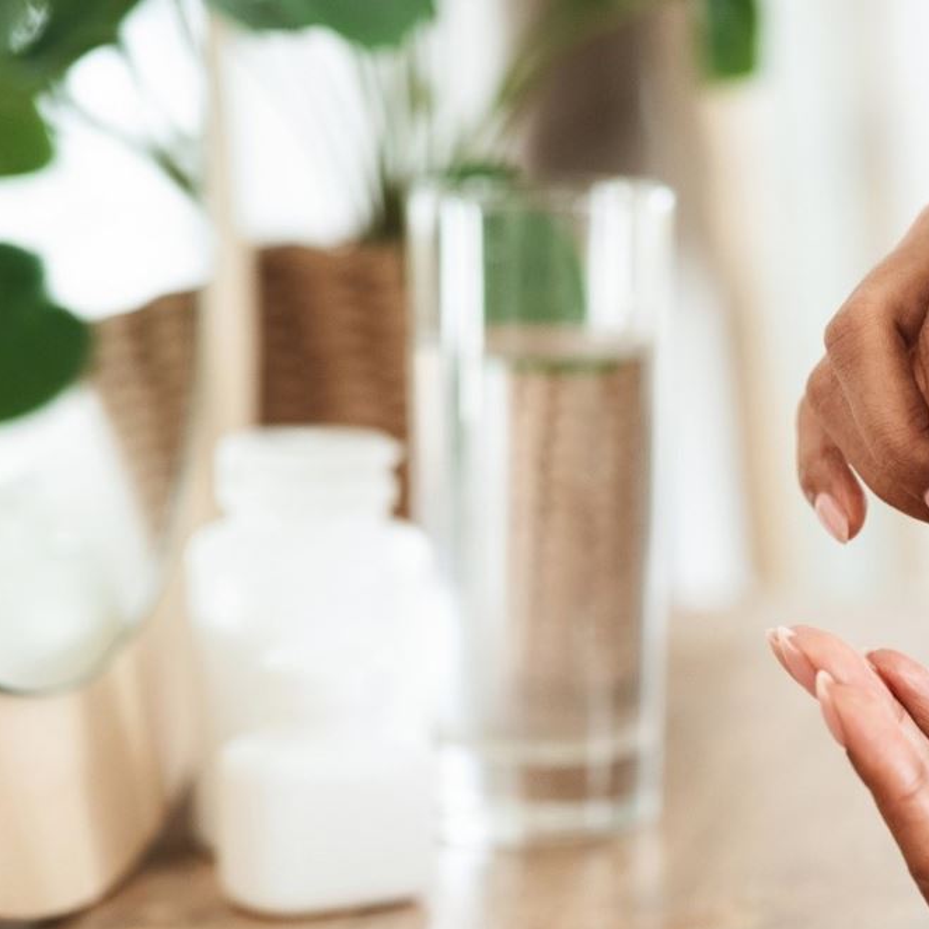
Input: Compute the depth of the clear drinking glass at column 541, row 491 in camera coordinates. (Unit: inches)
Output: 26.5 inches
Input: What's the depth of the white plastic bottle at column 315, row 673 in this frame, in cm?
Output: 62.9 centimetres
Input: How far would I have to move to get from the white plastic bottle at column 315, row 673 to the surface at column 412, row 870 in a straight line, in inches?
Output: 1.9 inches
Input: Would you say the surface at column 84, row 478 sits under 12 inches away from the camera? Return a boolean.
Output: False
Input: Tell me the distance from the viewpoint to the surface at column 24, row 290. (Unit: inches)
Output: 24.1 inches
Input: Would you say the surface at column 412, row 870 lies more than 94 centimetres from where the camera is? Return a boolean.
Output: False
